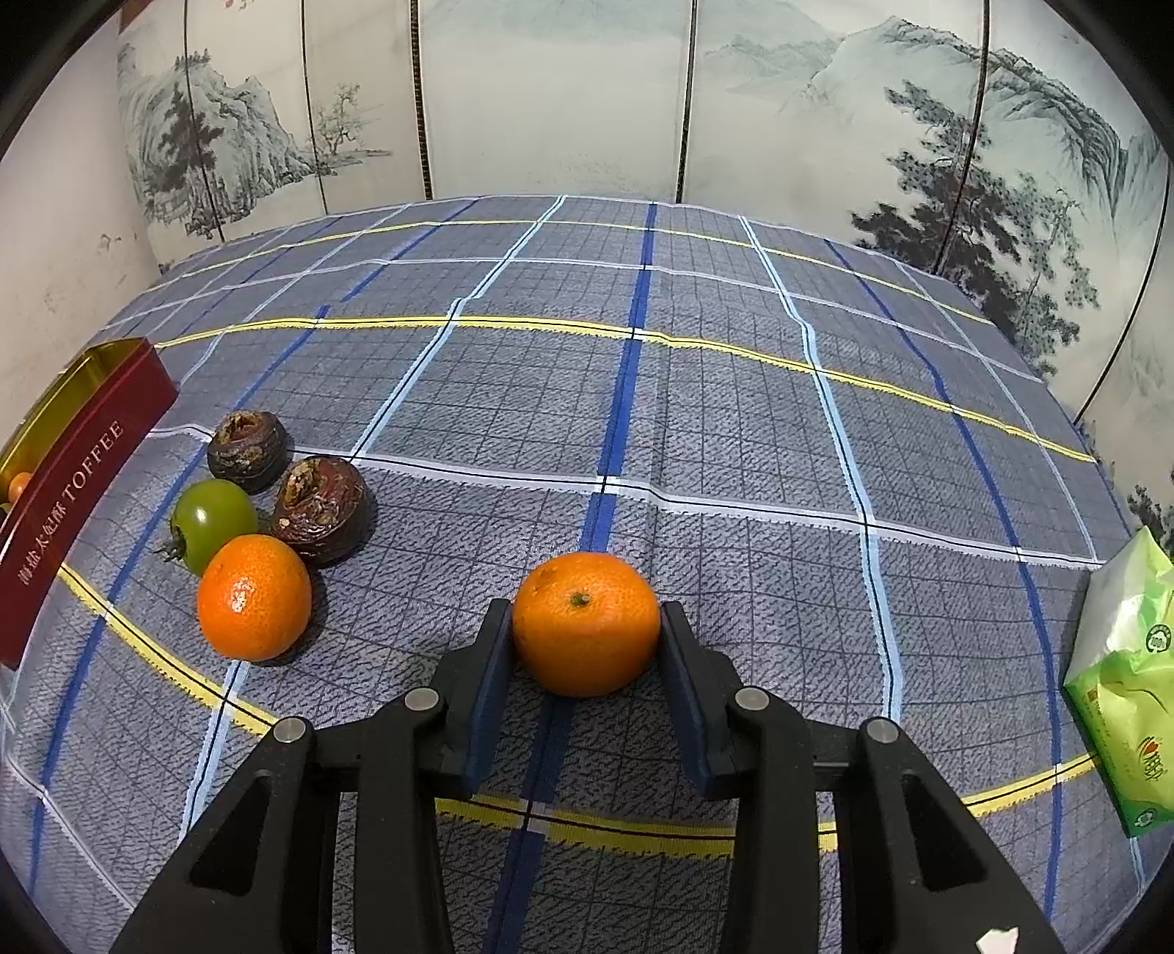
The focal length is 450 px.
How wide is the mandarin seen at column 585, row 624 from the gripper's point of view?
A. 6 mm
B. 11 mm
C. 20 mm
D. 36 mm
D.
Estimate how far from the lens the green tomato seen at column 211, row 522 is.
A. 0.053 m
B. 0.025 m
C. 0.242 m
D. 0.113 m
D.
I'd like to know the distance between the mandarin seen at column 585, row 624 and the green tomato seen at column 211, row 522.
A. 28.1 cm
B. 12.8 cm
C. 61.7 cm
B.
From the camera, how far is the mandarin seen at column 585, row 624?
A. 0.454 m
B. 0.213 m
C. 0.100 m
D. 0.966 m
C.
